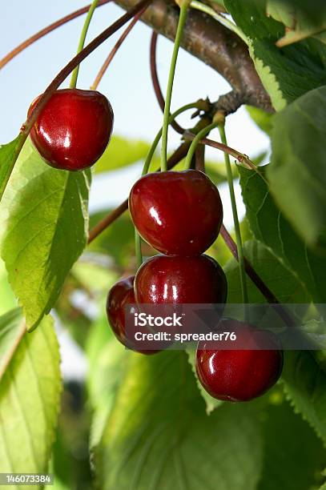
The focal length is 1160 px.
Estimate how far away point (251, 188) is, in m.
0.301
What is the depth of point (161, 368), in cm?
42.3
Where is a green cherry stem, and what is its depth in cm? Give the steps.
Pixel: (235, 217)
Edges: (222, 122), (247, 302)
Span in pixels = sqrt((247 - 222)^2 + (302 - 122)^2) = 182 px
Real span: about 4.8 cm
Distance from the camera = focal length * real span / span in pixels = 1160 * 4.8 / 182 = 30.6 cm
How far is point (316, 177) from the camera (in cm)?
22.6
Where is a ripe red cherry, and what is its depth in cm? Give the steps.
Pixel: (176, 211)
Edges: (130, 191), (219, 230)
Span in pixels = sqrt((219 - 130)^2 + (230 - 191)^2) = 97 px
Real span: about 2.3 cm
Distance from the camera = focal length * real span / span in pixels = 1160 * 2.3 / 97 = 27.5 cm
